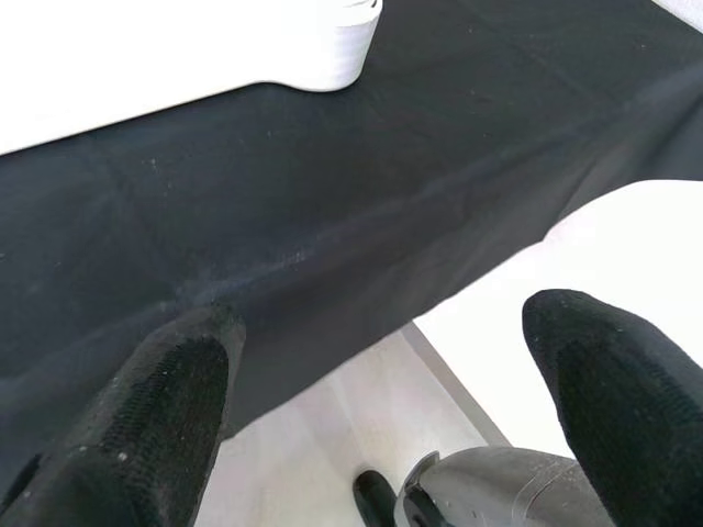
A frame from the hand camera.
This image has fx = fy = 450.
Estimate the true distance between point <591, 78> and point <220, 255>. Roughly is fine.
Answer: 319 millimeters.
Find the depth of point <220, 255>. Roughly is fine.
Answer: 184 millimeters.
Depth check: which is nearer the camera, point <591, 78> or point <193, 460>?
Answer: Point <193, 460>.
